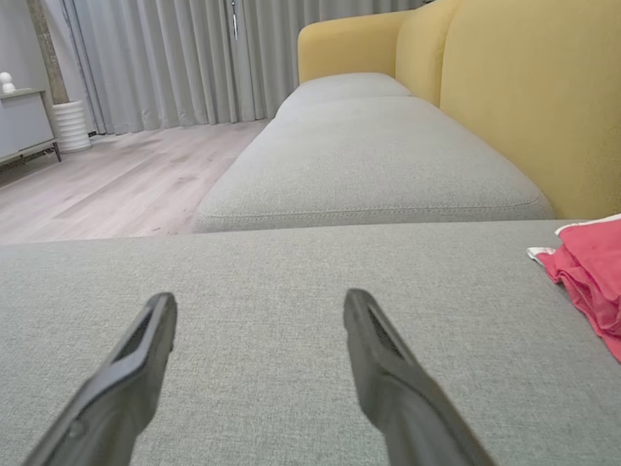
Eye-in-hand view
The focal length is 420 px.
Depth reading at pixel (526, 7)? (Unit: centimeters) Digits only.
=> 84.0
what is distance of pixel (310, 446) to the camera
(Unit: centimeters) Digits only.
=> 20.2
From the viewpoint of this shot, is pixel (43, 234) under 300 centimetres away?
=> Yep
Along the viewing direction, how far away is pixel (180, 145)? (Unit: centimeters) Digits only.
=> 296.1
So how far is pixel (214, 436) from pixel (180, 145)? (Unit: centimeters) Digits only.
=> 298.5
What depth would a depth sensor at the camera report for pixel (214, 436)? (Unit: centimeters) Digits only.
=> 20.6
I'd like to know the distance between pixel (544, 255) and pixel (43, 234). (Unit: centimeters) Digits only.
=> 172.3
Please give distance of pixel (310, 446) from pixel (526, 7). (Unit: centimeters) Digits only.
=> 90.7
